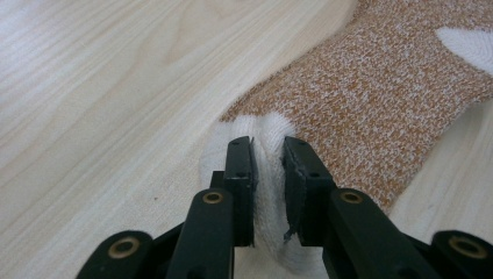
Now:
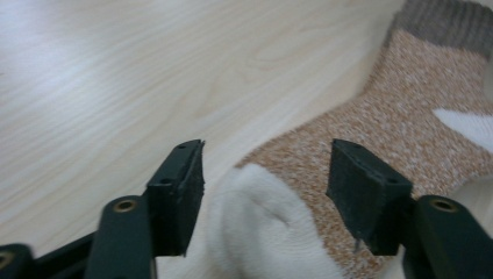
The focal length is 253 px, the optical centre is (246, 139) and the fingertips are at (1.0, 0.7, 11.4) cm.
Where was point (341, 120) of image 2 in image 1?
[335, 48]
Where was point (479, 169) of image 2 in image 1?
[480, 94]
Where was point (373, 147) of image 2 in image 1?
[376, 70]
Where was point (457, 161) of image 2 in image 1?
[458, 86]
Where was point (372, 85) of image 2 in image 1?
[364, 11]
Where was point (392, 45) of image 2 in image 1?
out of view
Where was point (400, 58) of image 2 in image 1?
out of view
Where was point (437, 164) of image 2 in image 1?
[439, 91]
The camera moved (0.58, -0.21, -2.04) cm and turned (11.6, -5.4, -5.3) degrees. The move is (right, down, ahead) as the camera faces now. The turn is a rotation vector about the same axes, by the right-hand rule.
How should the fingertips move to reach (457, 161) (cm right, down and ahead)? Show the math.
Same point in image 1: (458, 86)
Lens distortion: small
With the camera's turn undone = (458, 86) rotated by (-11.6, 5.4, 5.3) degrees = (501, 158)
Disparity in x = 501 - 457 = 44 px
Pixels from centre = 501 - 246 = 255 px
Depth = (focal length · move right - pixels from centre · move ahead) / disparity = (253 · 0.58 - 255 · (-2.04)) / 44 = (146.74 - (-520.2)) / 44 = 666.94 / 44 = 15.2 cm
Right of the camera = (x - centre x) · depth / focal length = (457 - 246) · 15.2 / 253 = 12.7 cm
Down from the camera = (y - centre y) · depth / focal length = (161 - 139) · 15.2 / 253 = 1.3 cm
From the fingertips = (right, down, depth) - fingertips = (12.7, 1.3, 15.2) - (1.0, 0.7, 11.4) = (11.7, 0.6, 3.8) cm
Between the fingers? no
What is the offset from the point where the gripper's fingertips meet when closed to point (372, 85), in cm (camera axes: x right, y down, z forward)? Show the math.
Same point in image 1: (364, 11)
Lens distortion: small
With the camera's turn undone = (364, 11) rotated by (-11.6, 5.4, 5.3) degrees = (393, 77)
Disparity in x = 393 - 372 = 21 px
Pixels from centre = 393 - 246 = 147 px
Depth = (focal length · move right - pixels from centre · move ahead) / disparity = (253 · 0.58 - 147 · (-2.04)) / 21 = (146.74 - (-299.88)) / 21 = 446.62 / 21 = 21.3 cm
Right of the camera = (x - centre x) · depth / focal length = (372 - 246) · 21.3 / 253 = 10.6 cm
Down from the camera = (y - centre y) · depth / focal length = (85 - 139) · 21.3 / 253 = -4.5 cm
From the fingertips = (right, down, depth) - fingertips = (10.6, -4.5, 21.3) - (1.0, 0.7, 11.4) = (9.6, -5.2, 9.9) cm
Between the fingers? no
